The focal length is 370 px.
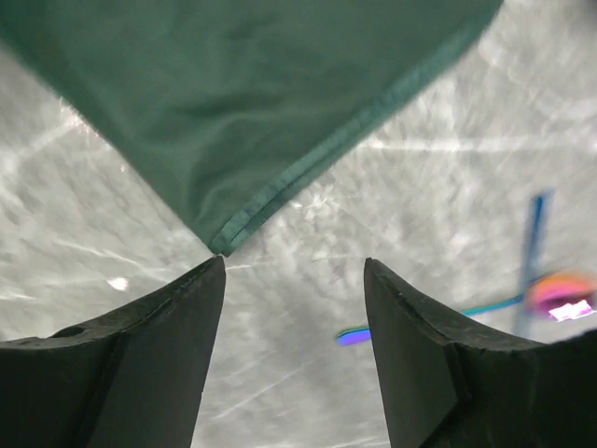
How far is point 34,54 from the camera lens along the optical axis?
187mm

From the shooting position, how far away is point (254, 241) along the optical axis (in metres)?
0.235

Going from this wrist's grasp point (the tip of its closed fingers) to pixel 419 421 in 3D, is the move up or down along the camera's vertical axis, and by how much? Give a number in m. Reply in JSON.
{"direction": "down", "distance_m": 0.023}

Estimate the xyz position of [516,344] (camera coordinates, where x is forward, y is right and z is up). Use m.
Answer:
(0.063, 0.037, -0.021)

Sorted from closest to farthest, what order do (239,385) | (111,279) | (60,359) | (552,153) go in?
1. (60,359)
2. (111,279)
3. (239,385)
4. (552,153)

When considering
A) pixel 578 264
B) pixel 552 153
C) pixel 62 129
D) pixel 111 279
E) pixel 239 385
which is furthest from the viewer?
pixel 578 264

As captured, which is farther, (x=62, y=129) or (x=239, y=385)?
(x=239, y=385)

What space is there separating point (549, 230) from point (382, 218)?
0.474 ft

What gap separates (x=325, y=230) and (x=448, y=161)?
9.9cm

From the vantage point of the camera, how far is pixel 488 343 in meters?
0.065

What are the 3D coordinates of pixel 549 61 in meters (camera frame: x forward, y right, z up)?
(0.257, 0.173, 0.114)

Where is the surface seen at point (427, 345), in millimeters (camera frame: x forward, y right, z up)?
(70, 23, -24)

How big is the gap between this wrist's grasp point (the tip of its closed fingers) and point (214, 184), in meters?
0.091

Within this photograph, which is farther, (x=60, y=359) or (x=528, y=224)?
(x=528, y=224)

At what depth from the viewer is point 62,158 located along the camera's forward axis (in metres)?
0.201

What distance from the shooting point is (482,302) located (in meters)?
0.286

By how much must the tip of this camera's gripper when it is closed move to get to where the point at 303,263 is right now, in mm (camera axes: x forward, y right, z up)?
(96, 4, -9)

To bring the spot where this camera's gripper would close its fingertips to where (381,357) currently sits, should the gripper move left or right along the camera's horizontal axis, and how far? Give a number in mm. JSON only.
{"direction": "right", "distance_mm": 29}

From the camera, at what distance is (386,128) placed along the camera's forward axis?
240mm

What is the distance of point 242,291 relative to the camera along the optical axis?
24.0cm

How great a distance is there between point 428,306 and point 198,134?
6.48 inches

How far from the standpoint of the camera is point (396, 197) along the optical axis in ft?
0.825

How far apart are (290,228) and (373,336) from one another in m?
0.123

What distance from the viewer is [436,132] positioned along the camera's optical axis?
0.248m

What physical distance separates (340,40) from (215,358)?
0.218m

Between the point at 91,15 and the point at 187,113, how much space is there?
2.59 inches
